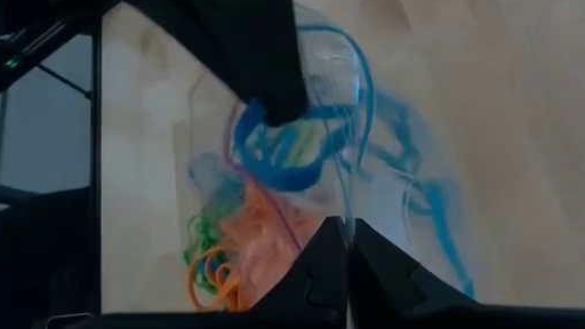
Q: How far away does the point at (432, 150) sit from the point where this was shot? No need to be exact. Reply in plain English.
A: The point at (432, 150) appears at a camera distance of 25 cm.
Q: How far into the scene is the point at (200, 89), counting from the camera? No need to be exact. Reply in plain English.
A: The distance from the camera to the point at (200, 89) is 39 cm.
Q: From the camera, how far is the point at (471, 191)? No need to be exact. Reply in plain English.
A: The range from the camera to the point at (471, 191) is 23 cm.
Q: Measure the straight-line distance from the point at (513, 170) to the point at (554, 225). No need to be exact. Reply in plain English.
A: A straight line from the point at (513, 170) to the point at (554, 225) would be 4 cm long.
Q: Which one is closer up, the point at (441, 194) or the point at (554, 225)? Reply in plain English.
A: Between the point at (441, 194) and the point at (554, 225), the one that comes first in depth is the point at (554, 225).
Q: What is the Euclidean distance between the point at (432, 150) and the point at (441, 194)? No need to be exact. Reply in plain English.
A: The real-world distance between the point at (432, 150) and the point at (441, 194) is approximately 3 cm.
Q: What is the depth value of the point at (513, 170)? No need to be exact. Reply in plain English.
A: Measured from the camera, the point at (513, 170) is 22 cm away.
